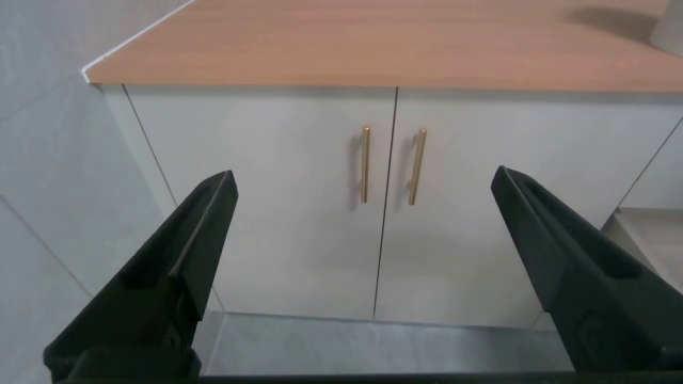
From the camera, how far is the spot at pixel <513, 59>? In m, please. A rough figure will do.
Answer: About 0.49m.
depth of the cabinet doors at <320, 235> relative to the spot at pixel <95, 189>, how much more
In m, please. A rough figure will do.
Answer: About 0.17m.
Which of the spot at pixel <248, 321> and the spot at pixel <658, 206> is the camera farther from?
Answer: The spot at pixel <248, 321>.
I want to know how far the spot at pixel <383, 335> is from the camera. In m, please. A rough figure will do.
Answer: About 0.96m.
